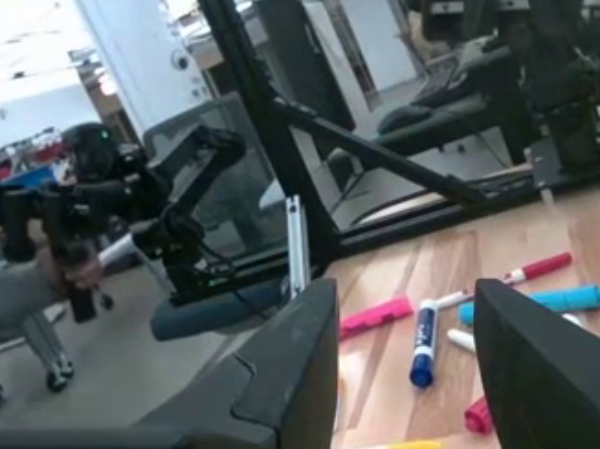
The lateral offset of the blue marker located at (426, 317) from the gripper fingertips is 57 millimeters to the right.
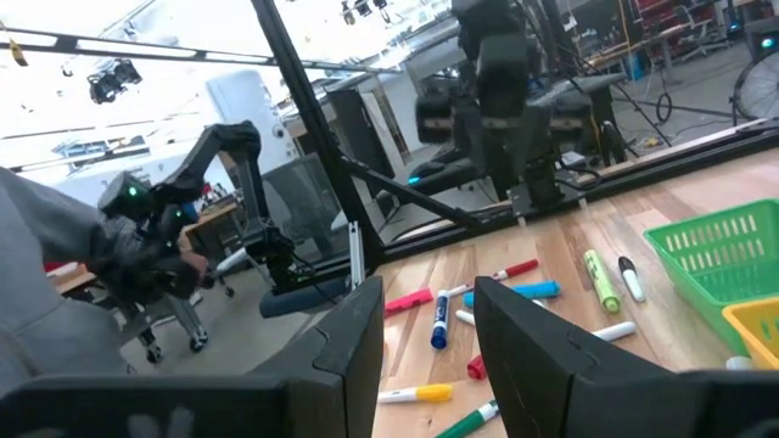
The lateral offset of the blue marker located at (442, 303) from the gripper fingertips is 57 millimeters to the right.
